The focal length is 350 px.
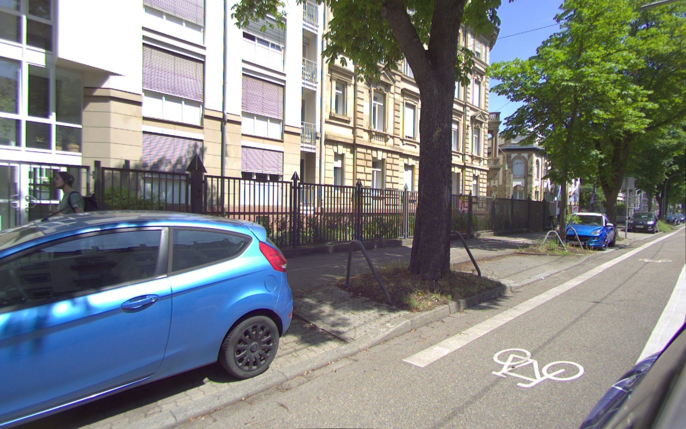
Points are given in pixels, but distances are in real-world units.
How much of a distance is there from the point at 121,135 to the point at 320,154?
8.78 m

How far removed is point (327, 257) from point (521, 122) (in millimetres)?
9253

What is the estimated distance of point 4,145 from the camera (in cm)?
1032

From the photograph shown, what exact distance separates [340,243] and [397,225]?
3.11 metres

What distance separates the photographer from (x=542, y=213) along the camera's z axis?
23556mm

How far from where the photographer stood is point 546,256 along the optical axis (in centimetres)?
1151

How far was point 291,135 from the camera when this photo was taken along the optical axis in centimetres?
1664

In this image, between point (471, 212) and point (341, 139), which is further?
point (341, 139)

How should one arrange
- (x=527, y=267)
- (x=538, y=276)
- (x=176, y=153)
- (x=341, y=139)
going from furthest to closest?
(x=341, y=139)
(x=176, y=153)
(x=527, y=267)
(x=538, y=276)

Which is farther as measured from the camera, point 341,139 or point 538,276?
point 341,139

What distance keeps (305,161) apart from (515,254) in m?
10.6

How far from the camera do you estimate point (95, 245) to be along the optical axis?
8.54 feet

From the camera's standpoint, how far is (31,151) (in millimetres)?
10786

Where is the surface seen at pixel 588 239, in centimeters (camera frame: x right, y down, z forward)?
(997, 112, 1415)

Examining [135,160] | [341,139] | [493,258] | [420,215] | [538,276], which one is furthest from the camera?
[341,139]

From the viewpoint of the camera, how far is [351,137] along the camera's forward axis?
1933 cm

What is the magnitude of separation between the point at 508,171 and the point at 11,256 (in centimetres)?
4294

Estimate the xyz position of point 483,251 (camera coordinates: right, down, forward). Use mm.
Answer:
(4841, 1300, 11785)

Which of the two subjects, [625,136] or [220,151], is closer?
[220,151]

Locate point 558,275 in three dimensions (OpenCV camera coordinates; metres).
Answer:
(5.32, 1.51, 8.57)

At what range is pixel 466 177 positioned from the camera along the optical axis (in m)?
28.0

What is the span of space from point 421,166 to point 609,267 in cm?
708

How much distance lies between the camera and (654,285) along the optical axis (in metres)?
7.29
